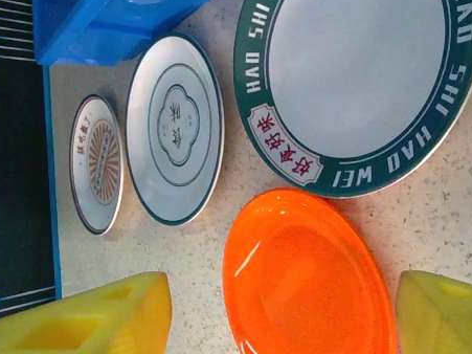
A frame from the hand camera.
Operator: Starting from the middle of the photo, should the arm slide right or left to avoid the glossy orange plate near column 309, row 306?
Robot: left
Operator: Where would you grab the glossy orange plate near column 309, row 306, its right or left side, to pull it in toward the middle of the image?
Robot: left
